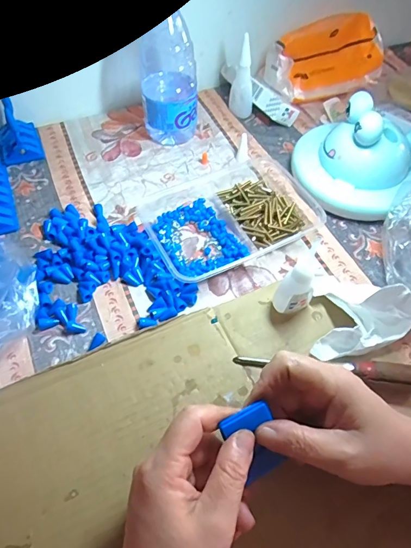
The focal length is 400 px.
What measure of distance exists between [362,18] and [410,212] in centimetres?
34.3

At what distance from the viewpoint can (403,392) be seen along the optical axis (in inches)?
12.47

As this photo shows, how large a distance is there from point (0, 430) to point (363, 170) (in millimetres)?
405

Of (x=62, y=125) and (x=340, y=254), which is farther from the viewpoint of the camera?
(x=62, y=125)

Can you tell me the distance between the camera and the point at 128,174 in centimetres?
46.5

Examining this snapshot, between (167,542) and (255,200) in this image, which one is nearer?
(167,542)

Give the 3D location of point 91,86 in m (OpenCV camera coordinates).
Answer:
(-0.149, -0.244, 0.517)

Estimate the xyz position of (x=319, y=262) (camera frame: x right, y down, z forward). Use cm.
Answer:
(11.5, -1.2, 39.9)

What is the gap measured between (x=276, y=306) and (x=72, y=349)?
0.594ft

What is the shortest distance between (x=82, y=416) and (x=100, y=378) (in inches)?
1.24

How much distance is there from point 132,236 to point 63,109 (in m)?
0.252

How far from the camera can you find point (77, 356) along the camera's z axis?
33.0cm

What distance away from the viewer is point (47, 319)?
13.69 inches

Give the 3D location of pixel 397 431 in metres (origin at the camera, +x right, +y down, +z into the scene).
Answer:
(0.121, 0.099, 0.251)

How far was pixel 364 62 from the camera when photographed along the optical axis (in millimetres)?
571

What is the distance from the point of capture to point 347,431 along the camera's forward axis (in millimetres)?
244

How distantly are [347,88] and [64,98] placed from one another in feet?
1.278

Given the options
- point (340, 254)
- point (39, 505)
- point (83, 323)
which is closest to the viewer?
point (39, 505)

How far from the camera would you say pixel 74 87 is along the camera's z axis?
1.691 feet

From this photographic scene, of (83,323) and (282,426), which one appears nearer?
(282,426)

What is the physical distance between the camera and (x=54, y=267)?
14.83 inches

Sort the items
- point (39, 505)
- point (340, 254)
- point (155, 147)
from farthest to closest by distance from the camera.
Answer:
point (155, 147)
point (340, 254)
point (39, 505)

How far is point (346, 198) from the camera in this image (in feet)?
1.393
